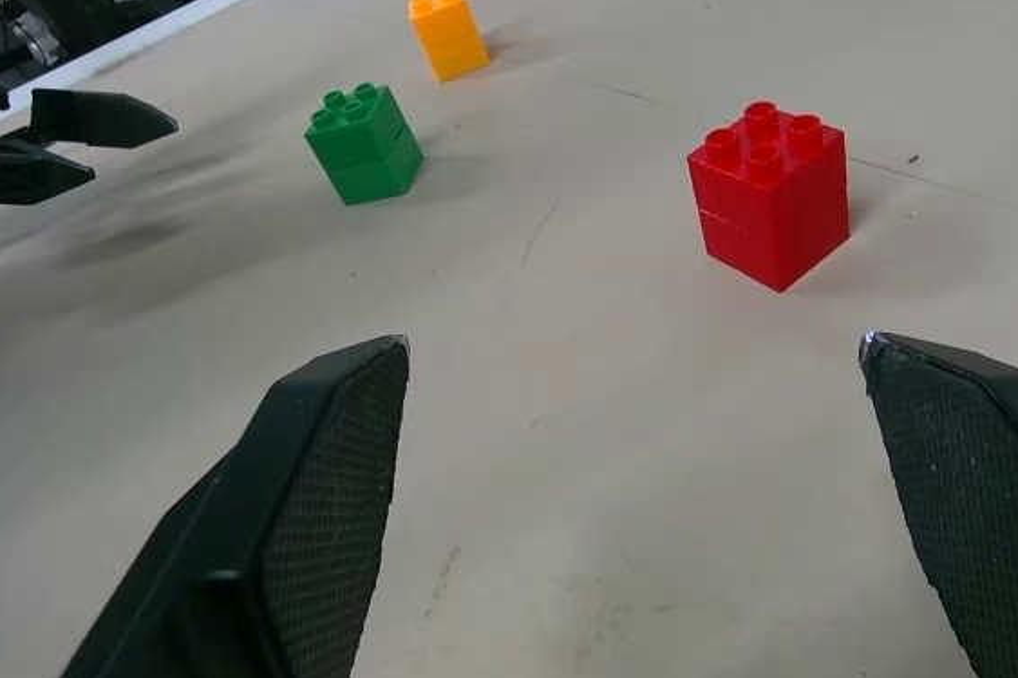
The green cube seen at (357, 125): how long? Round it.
It comes to about 4 cm.

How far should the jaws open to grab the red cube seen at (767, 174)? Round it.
Something like 4 cm.

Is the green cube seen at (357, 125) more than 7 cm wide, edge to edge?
No

